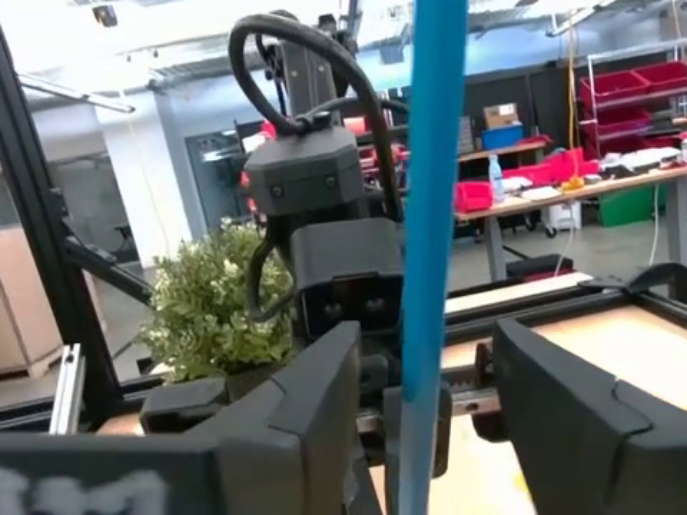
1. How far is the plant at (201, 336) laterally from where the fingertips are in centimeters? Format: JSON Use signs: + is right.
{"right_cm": -18}
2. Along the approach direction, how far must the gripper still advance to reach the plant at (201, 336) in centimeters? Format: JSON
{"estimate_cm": 28}
